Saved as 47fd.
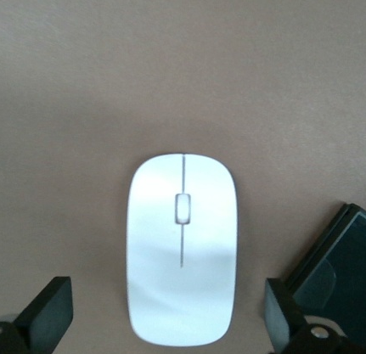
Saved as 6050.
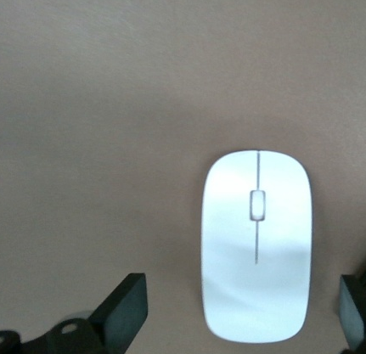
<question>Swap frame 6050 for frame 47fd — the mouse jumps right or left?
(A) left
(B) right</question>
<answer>(A) left</answer>
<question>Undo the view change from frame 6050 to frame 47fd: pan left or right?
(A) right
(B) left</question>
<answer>(B) left</answer>
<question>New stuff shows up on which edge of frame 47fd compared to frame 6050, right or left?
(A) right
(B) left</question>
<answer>(A) right</answer>
